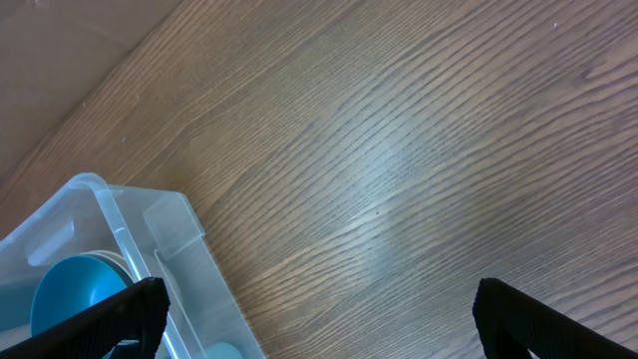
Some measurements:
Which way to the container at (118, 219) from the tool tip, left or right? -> left
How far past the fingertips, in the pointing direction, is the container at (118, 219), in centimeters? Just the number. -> 18.6
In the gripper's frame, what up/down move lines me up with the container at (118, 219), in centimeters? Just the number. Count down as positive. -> 9.1
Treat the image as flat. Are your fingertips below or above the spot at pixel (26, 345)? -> above
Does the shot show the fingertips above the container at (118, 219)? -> no
